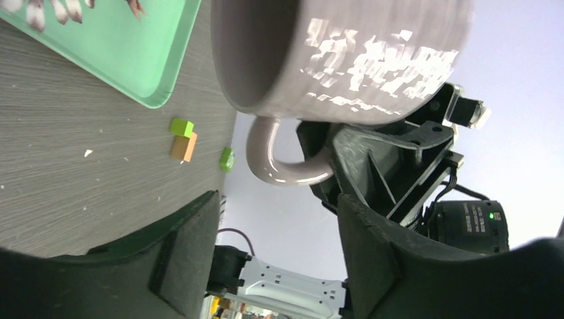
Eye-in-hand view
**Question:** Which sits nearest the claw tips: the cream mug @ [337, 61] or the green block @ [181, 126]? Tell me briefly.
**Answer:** The cream mug is the closer one.

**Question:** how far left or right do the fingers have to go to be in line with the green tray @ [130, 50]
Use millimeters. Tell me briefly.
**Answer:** Roughly 167 millimeters to the left for the green tray.

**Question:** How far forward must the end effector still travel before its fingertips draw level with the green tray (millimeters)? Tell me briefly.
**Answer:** Something like 217 millimeters.

